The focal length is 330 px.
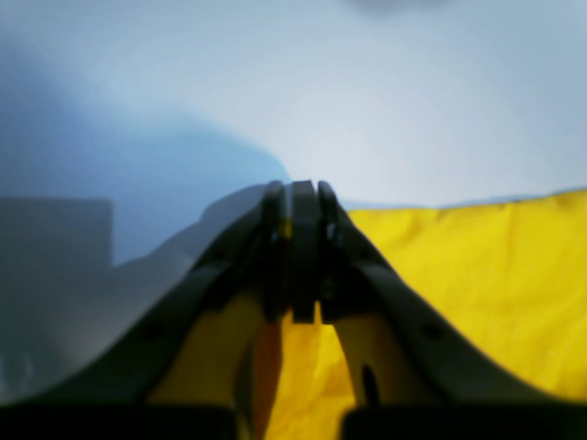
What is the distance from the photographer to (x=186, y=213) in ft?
0.390

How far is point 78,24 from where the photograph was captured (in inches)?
4.17

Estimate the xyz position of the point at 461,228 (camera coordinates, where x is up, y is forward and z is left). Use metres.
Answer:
(-0.004, 0.135, -0.069)

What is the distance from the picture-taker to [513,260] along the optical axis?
14.0 cm

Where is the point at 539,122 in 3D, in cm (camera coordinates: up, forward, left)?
(4.0, 13.5, -10.1)

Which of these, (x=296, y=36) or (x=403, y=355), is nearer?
(x=403, y=355)

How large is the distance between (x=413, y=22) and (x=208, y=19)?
74mm

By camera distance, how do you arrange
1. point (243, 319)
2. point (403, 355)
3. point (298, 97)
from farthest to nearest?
1. point (298, 97)
2. point (243, 319)
3. point (403, 355)

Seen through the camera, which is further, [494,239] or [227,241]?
[494,239]

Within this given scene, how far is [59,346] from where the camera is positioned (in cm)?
11.7

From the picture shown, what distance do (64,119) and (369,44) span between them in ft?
0.355

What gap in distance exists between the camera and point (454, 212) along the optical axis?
0.134m

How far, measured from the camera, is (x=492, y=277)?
5.51 inches

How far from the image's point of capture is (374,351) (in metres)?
0.075

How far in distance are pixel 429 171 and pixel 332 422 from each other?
0.108 meters

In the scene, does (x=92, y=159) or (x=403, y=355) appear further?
(x=92, y=159)

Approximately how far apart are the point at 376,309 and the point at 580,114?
0.451 feet

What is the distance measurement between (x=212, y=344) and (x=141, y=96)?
3.41 inches

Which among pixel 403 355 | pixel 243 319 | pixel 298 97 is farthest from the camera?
pixel 298 97

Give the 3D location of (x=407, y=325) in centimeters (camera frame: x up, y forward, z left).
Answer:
(-2.0, 6.4, -2.2)

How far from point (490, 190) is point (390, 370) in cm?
10.1

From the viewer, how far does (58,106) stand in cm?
10.9

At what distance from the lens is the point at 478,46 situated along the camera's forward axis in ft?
0.420
